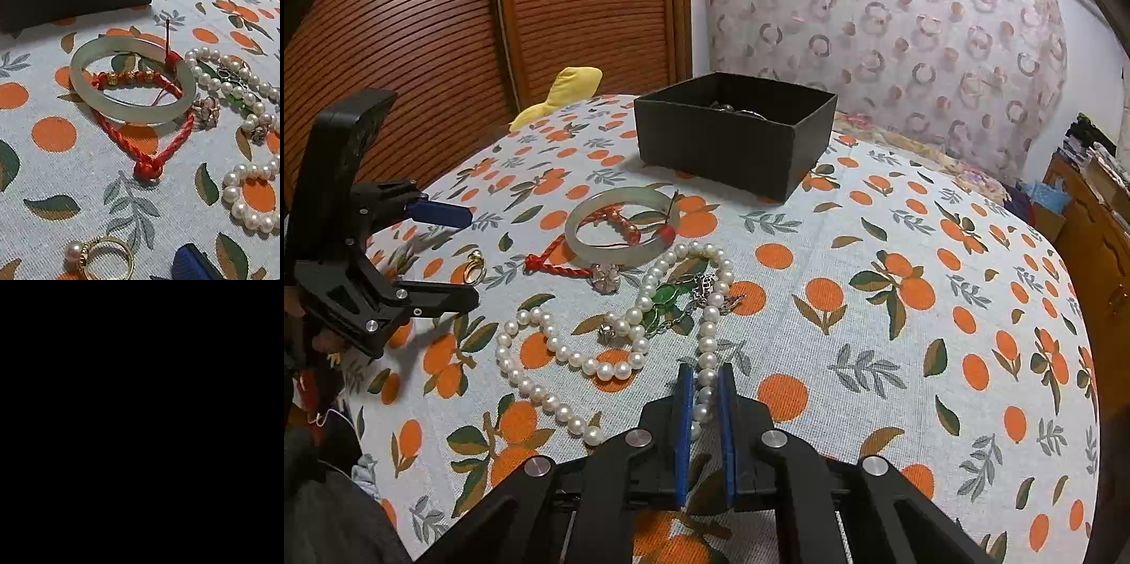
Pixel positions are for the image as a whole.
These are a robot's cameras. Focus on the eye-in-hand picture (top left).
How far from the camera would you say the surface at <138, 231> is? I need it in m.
0.125 m
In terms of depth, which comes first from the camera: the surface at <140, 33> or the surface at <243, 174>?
The surface at <243, 174>
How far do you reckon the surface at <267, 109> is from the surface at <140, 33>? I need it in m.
0.100 m
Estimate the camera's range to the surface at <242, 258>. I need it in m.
0.128 m
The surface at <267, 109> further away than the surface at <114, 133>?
Yes
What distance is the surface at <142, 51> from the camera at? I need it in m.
0.200 m
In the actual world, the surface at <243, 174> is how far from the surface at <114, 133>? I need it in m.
0.067 m
